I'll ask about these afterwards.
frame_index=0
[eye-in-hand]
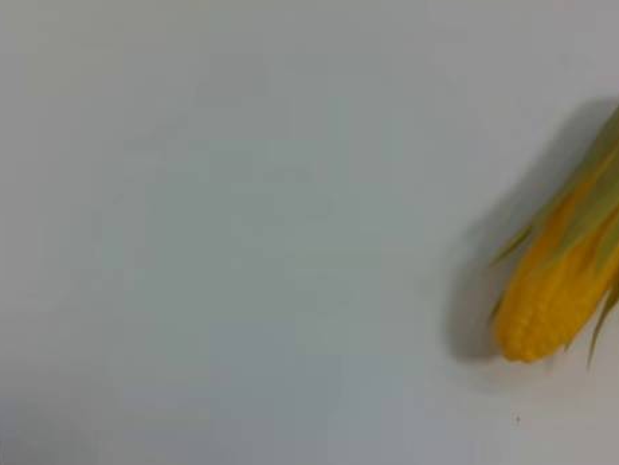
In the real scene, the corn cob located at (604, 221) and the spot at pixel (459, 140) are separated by 4.0 in, point to point.
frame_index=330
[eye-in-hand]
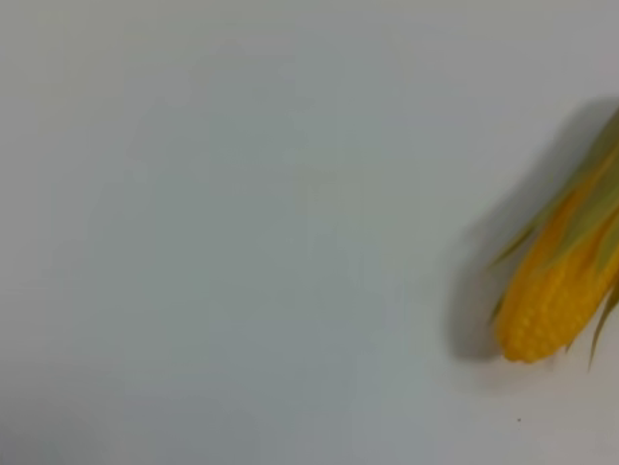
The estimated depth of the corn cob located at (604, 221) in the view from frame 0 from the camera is 15.1 in.
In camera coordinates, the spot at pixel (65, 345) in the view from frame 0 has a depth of 15.0 in.
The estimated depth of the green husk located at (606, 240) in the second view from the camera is 14.9 in.
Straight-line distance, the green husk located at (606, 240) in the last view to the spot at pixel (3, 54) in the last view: 13.0 in.
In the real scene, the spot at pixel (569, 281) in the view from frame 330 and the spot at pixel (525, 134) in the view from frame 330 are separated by 4.8 in, point to point.
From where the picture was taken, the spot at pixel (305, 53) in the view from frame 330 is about 18.6 in away.
